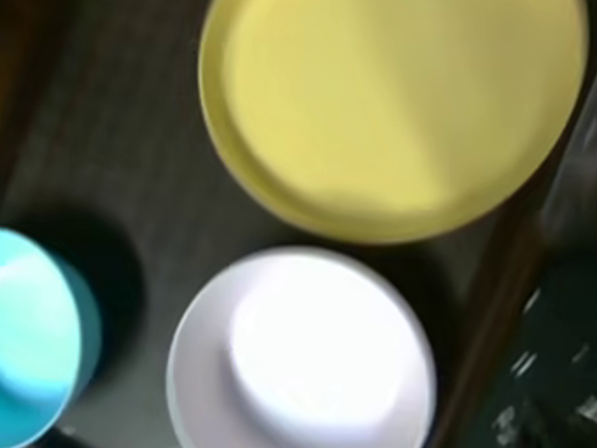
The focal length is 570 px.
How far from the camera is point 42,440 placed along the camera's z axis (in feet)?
1.04

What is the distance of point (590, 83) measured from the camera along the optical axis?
0.969 feet

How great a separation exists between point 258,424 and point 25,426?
0.13 m

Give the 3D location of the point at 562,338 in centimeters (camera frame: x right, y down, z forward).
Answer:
(12.5, 5.5, 28.8)

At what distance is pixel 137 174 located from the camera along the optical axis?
32.6 centimetres

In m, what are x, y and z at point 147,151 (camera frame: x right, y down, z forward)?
(-0.089, -0.043, 0.326)

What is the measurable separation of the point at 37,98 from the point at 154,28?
86mm

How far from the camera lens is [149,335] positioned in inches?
12.39

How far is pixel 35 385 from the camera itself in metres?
0.32

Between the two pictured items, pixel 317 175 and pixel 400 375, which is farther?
pixel 317 175

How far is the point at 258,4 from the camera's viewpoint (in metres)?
0.32

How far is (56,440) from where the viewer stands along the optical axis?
31.6 centimetres

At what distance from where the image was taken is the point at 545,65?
29.1cm

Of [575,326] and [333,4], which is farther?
[333,4]

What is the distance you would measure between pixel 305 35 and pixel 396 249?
12.6cm

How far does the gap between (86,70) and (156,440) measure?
224 millimetres

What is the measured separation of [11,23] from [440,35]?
0.861ft

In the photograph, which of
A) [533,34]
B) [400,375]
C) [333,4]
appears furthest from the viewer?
[333,4]

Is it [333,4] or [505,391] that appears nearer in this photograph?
[505,391]

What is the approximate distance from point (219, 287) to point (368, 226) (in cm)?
8.3

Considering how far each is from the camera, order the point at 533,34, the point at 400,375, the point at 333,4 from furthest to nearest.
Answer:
1. the point at 333,4
2. the point at 533,34
3. the point at 400,375

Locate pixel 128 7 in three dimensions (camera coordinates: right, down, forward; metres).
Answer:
(-0.104, -0.131, 0.338)

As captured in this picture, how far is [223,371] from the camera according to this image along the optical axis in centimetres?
29.7
